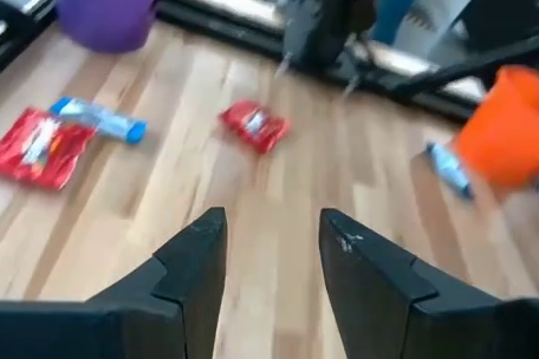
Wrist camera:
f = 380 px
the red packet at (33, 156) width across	0.069 m
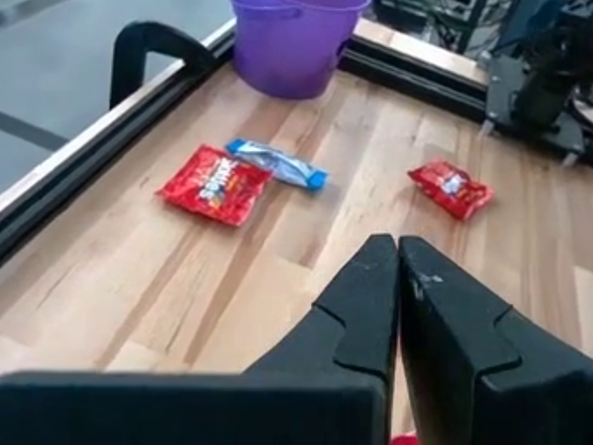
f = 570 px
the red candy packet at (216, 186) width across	0.069 m
